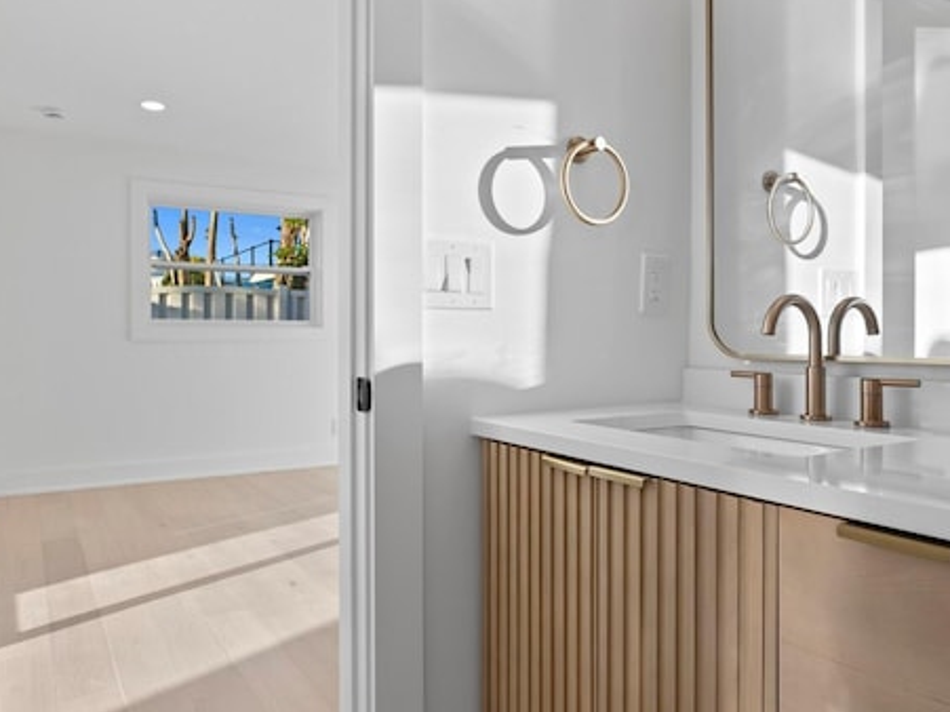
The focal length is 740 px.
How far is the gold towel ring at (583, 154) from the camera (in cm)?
138.8
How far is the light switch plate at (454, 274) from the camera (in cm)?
132.1
